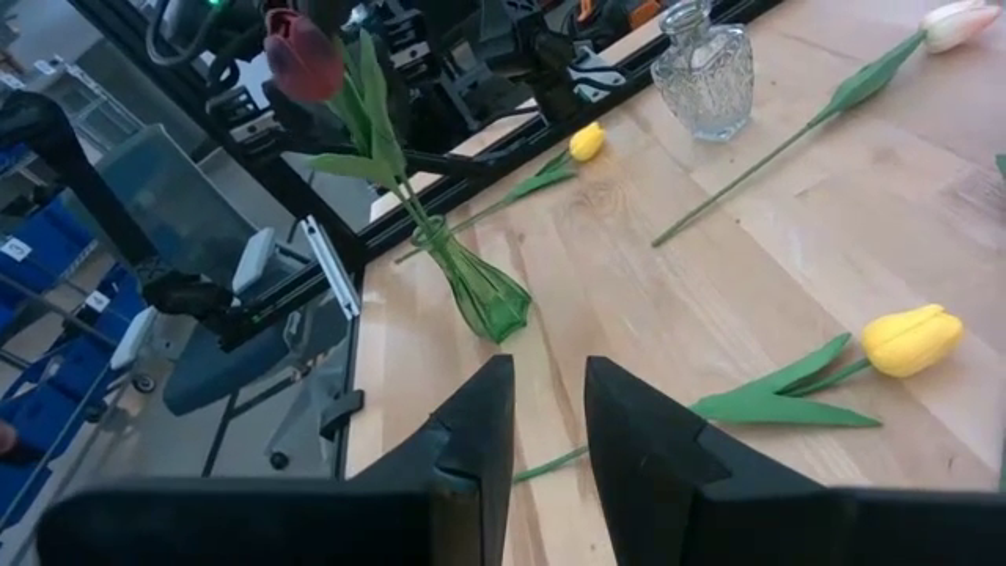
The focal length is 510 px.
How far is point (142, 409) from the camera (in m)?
3.066
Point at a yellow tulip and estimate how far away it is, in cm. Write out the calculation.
Position in the image: (909, 338)
Edges: (901, 314), (928, 367)
Span in the image = sqrt((928 - 901)^2 + (367 - 314)^2) = 59 px
True span: about 3.0 cm
Distance = focal length * true span / span in the image = 510 * 3.0 / 59 = 25.9 cm
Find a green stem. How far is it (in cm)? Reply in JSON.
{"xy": [676, 228], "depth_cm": 46.0}
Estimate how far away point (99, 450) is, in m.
2.927
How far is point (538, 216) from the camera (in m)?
0.596
